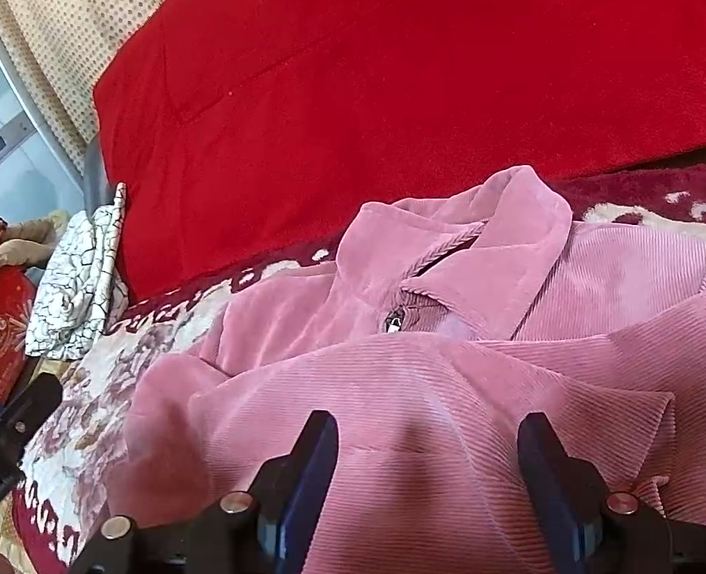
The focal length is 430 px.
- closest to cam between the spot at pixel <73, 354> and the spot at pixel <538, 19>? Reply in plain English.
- Of the spot at pixel <73, 354> and the spot at pixel <538, 19>, the shallower in depth is the spot at pixel <538, 19>.
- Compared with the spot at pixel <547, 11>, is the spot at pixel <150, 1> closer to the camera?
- No
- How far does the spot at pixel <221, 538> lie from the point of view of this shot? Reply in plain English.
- The distance from the camera to the spot at pixel <221, 538> is 6.9 cm.
